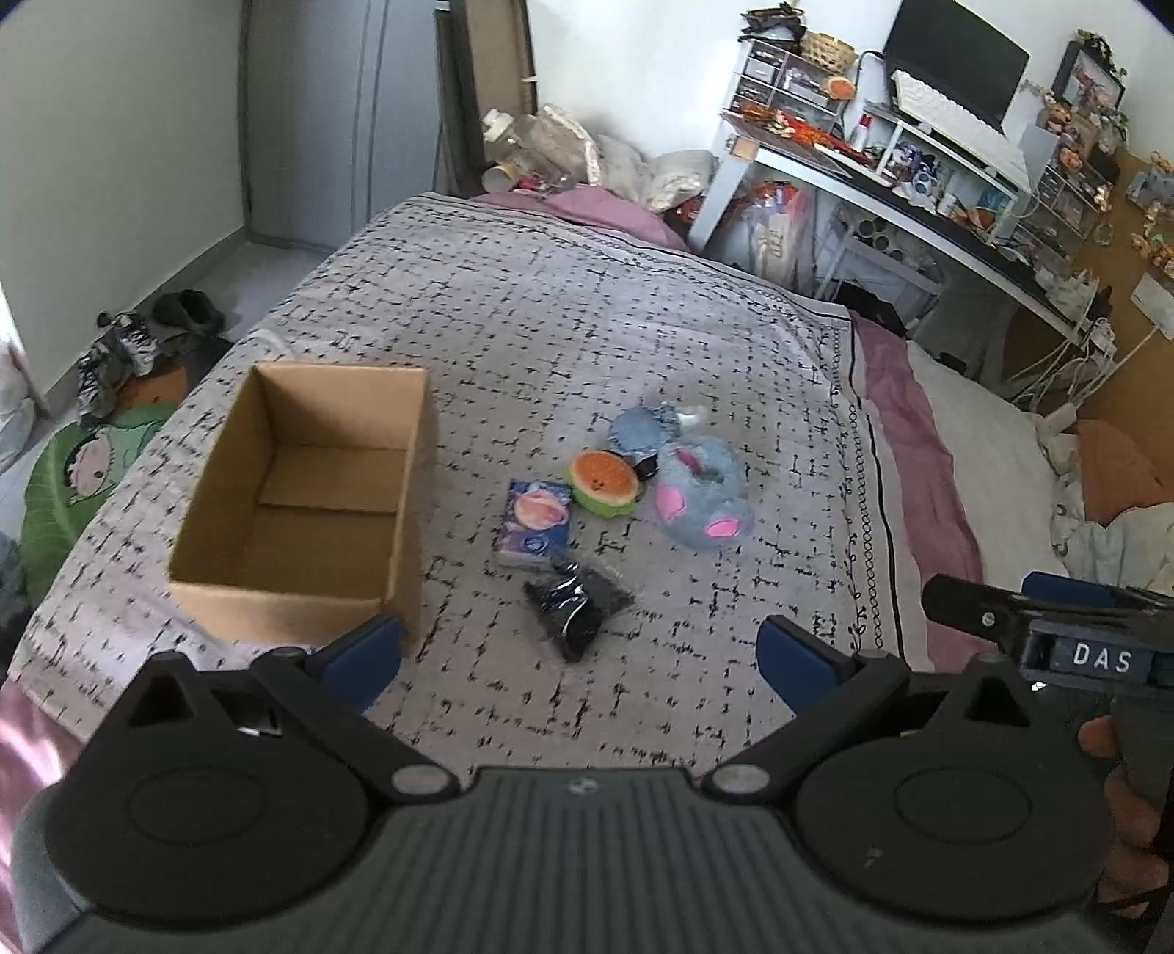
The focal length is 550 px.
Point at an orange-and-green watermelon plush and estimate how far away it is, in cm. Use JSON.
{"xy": [602, 481], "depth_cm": 43.3}
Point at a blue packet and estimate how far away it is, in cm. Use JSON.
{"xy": [535, 523], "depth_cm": 40.9}
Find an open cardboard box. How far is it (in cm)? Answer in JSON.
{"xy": [301, 505], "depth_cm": 39.8}
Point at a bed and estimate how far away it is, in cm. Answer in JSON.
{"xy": [587, 293], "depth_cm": 68.1}
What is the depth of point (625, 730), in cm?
33.8
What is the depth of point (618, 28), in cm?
89.4
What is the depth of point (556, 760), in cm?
31.9
